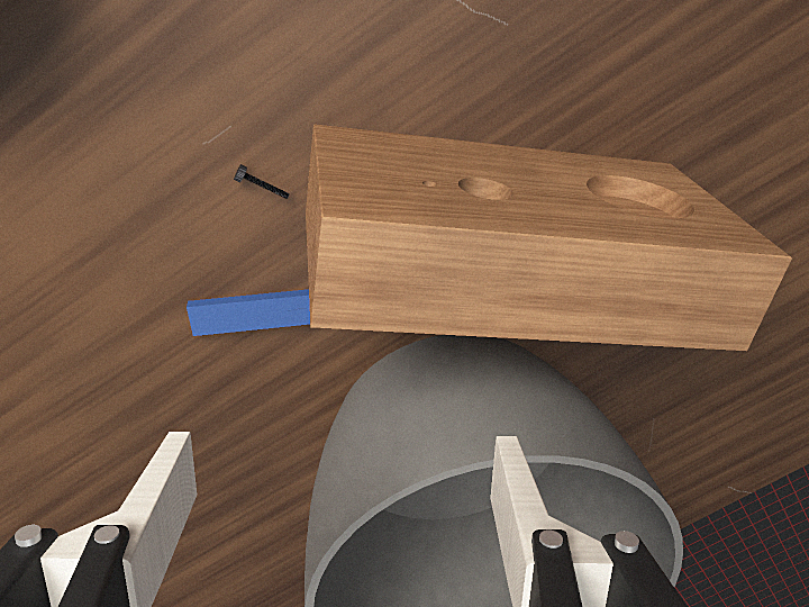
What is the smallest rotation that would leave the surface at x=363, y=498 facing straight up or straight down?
Approximately 89 degrees.
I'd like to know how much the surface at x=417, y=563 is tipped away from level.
Approximately 76 degrees.
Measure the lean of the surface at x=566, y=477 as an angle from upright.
Approximately 16 degrees.
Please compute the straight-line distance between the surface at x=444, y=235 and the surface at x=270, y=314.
Approximately 135 mm.
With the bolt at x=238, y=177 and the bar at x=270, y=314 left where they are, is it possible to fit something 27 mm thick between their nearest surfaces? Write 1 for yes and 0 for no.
1
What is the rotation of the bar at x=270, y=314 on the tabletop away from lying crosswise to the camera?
Approximately 2 degrees.
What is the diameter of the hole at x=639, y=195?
Approximately 42 mm.
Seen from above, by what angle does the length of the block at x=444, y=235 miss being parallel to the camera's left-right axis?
Approximately 9 degrees.
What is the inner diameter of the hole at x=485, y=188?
Approximately 21 mm.
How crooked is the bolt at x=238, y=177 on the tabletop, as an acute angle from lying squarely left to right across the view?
Approximately 31 degrees.
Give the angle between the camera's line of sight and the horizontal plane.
Approximately 57 degrees.
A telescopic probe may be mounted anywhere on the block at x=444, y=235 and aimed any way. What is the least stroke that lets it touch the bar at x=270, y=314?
Approximately 36 mm.
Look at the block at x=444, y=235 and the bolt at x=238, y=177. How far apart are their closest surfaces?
Approximately 8 mm.
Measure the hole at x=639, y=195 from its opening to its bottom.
Approximately 9 mm.
